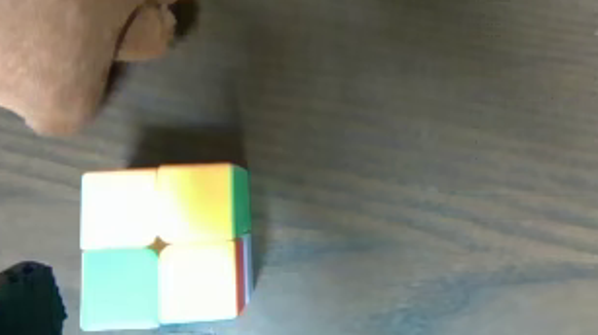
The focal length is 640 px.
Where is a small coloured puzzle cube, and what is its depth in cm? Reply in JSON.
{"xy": [164, 217], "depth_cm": 20.3}
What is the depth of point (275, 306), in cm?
24.8
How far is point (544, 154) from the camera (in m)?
0.265
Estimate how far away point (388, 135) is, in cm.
26.3
